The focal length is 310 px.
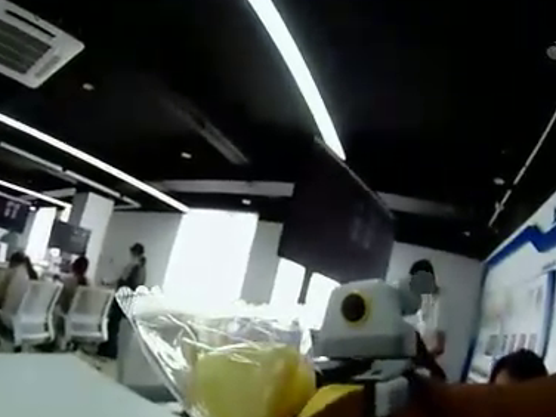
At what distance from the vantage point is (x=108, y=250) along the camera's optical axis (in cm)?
485.4

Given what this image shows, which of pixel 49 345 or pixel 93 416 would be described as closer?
pixel 93 416

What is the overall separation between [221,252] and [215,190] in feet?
3.036

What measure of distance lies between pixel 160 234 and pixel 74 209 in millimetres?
1649

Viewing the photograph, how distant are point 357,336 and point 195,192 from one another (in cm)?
443.0

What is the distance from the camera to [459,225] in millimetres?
2800

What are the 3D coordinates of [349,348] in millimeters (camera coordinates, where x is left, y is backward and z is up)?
(-67, -254, -121)

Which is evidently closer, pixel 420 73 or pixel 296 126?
pixel 420 73

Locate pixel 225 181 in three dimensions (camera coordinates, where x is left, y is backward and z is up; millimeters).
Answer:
(630, -3808, 345)

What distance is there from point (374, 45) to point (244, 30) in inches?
31.39

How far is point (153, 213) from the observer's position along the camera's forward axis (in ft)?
15.945

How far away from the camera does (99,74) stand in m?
2.236

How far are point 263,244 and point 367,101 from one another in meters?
2.559

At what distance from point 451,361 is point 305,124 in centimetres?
267.4

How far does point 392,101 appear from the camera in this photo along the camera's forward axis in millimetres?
2064

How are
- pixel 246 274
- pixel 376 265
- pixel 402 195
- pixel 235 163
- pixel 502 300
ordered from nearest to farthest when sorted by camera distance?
pixel 376 265
pixel 502 300
pixel 402 195
pixel 235 163
pixel 246 274

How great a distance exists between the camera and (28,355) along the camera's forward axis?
26.38 inches

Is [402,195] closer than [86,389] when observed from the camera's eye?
No

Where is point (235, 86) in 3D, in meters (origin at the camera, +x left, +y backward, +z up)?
(0.307, -2.374, 0.996)

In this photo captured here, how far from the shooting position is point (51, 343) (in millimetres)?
1870

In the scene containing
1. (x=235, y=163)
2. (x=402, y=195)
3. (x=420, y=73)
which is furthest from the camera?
(x=235, y=163)

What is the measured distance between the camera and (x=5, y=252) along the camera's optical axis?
7.047ft

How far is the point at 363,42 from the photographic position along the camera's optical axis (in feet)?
5.434
